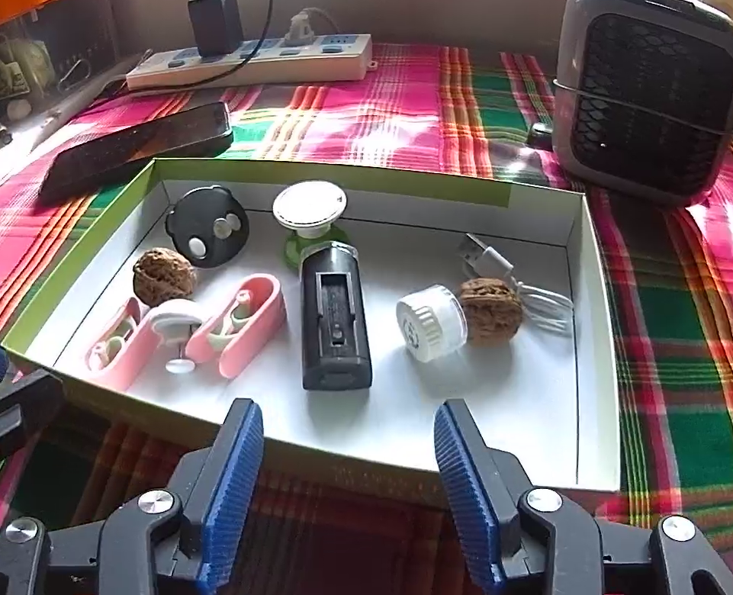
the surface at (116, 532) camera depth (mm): 65
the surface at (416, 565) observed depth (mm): 139
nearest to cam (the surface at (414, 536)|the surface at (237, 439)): surface at (237, 439)
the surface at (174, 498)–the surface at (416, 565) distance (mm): 98
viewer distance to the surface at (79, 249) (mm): 203
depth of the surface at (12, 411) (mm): 108
